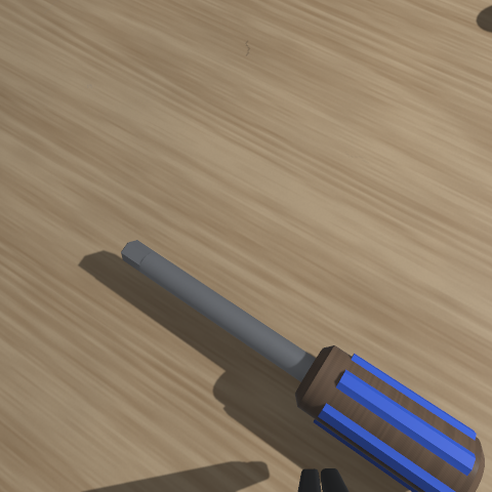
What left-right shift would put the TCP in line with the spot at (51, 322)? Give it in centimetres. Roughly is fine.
left by 11 cm
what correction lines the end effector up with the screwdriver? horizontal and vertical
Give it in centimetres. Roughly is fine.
right by 1 cm; up by 3 cm
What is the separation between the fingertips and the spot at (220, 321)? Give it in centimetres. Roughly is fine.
6 cm
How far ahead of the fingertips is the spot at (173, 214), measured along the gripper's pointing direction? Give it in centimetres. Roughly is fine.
4 cm
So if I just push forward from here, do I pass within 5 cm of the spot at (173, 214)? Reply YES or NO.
NO
